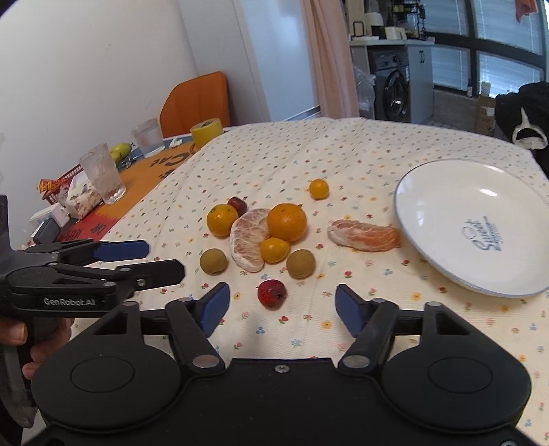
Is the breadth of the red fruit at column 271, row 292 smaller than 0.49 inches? nope
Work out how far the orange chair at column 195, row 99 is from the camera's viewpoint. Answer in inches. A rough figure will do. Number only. 44
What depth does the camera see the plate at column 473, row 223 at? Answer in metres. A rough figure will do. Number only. 0.23
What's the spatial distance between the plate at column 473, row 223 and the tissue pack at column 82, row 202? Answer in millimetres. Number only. 715
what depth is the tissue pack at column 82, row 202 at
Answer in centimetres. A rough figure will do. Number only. 46
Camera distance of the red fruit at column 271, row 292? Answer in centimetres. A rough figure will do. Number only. 21
